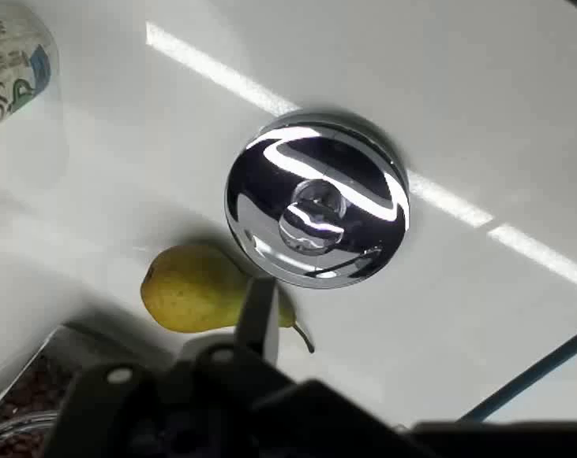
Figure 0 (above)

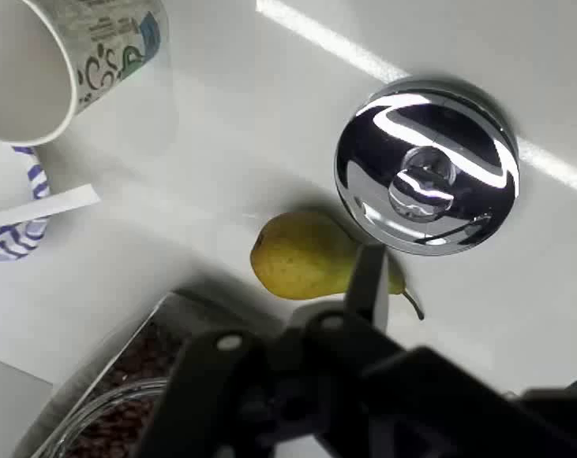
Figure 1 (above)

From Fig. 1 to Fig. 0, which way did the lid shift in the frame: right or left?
left
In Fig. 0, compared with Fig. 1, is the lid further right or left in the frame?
left
